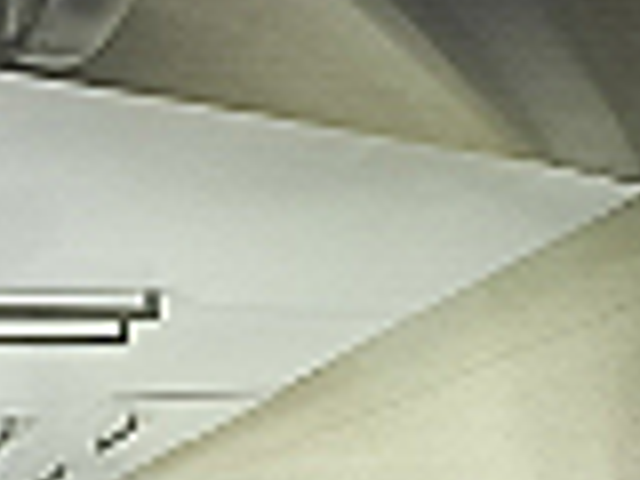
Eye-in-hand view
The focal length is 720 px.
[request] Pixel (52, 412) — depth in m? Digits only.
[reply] 1.404
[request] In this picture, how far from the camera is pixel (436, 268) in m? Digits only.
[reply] 0.965
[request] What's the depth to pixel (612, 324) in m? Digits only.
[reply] 0.947
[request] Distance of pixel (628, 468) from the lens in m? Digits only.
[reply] 0.908
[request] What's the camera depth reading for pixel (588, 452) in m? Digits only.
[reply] 0.964
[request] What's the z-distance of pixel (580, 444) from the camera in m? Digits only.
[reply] 0.979
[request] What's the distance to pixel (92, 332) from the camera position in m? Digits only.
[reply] 0.995
